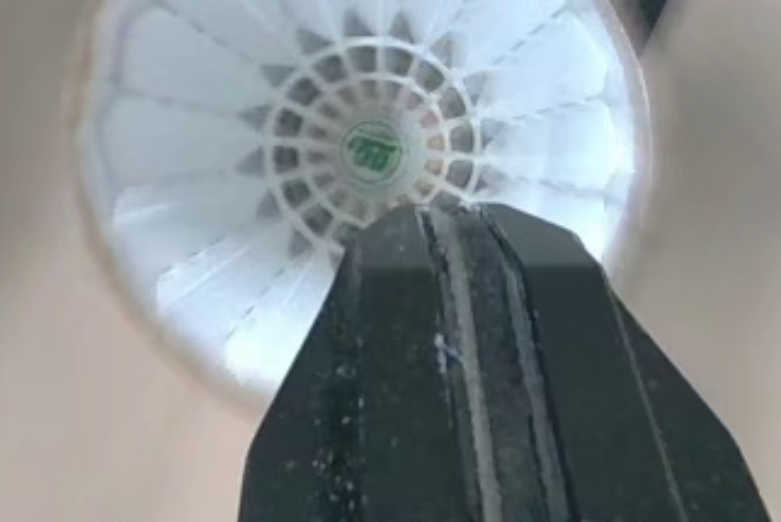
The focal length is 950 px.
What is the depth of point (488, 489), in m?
0.058
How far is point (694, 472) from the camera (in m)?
0.061
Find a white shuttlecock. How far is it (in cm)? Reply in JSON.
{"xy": [357, 37], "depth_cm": 13.5}
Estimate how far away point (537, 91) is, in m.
0.131
